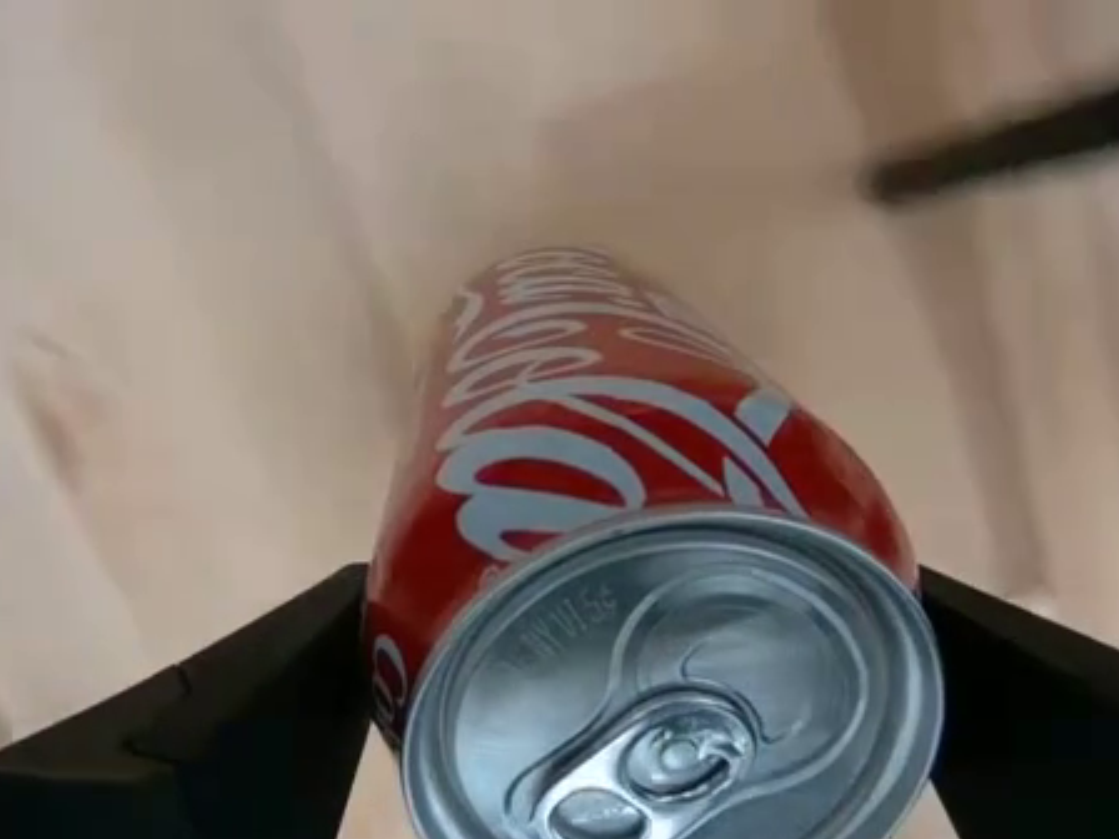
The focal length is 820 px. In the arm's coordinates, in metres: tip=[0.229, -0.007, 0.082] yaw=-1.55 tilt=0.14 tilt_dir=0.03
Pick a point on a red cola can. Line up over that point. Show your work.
Red cola can: at (645, 575)
Going straight down, the gripper lands at: (647, 593)
Offset right in the picture ≈ -0.004 m
Offset up in the picture ≈ 0.016 m
Picture right, in the arm's axes = (cos(yaw), sin(yaw)) = (cos(-1.55), sin(-1.55)) = (0.021, -1.000)
Picture up, in the arm's axes = (-sin(yaw), cos(yaw)) = (1.000, 0.021)
Move = offset right × picture right + offset up × picture up = -0.004 × (0.021, -1.000) + 0.016 × (1.000, 0.021) = (0.016, 0.004) m
Goal = tip + move = (0.229, -0.007) + (0.016, 0.004) = (0.245, -0.003) m
Length of the move = √(0.016² + 0.004²) = 0.016 m
Already lined up (within 0.02 m)? 0.016 < 0.02, so yes
